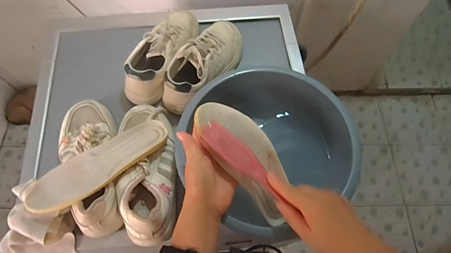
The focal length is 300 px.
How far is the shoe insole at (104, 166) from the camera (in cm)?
49.8
